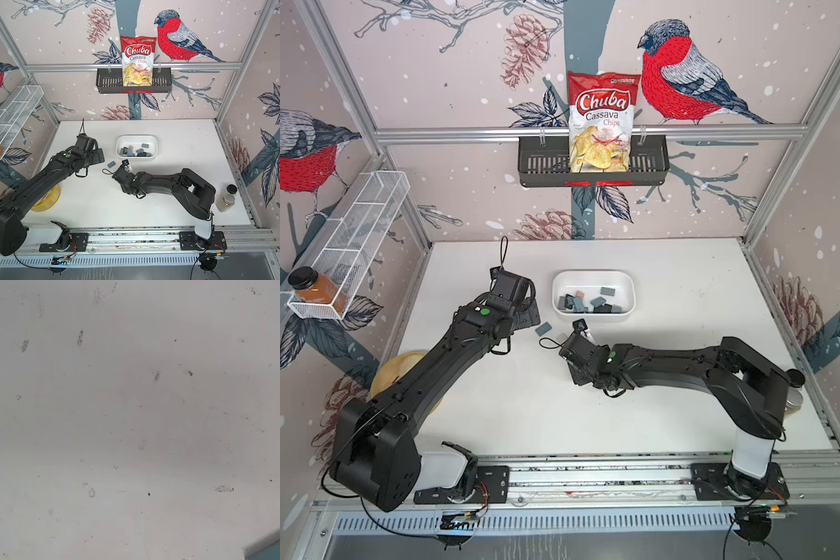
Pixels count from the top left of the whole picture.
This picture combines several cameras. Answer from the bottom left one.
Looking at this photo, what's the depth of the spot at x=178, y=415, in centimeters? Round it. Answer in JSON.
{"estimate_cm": 28}
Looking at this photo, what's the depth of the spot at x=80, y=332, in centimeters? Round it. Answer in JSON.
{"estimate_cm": 30}
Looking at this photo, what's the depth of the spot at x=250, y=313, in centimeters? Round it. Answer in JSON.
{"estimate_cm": 30}
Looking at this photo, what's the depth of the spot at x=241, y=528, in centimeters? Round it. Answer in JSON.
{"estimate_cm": 25}
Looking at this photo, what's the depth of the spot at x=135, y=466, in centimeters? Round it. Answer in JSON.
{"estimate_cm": 26}
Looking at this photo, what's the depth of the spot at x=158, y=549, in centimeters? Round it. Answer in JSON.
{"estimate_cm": 24}
